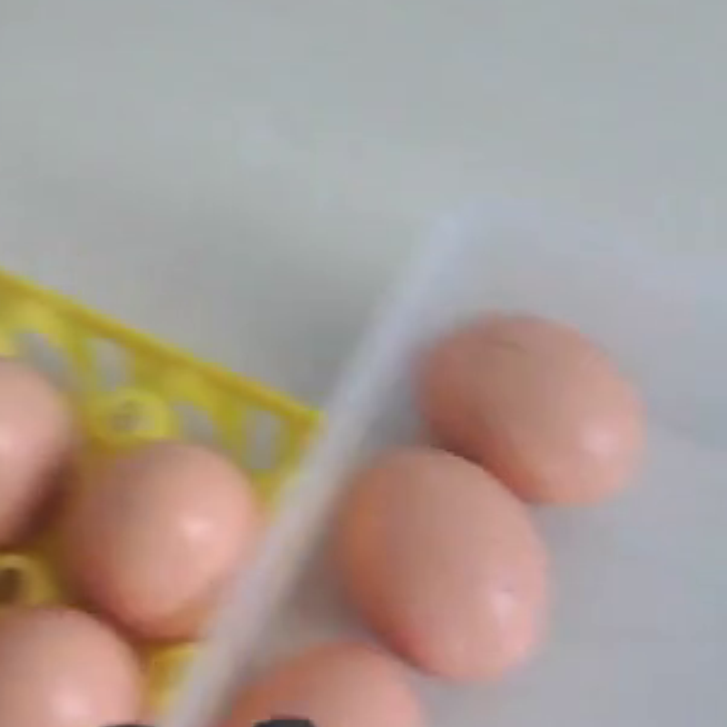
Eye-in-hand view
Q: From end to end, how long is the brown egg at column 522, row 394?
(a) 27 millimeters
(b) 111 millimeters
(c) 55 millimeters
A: (c) 55 millimeters
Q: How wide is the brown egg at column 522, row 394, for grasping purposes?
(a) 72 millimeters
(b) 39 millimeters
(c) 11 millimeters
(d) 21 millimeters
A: (b) 39 millimeters
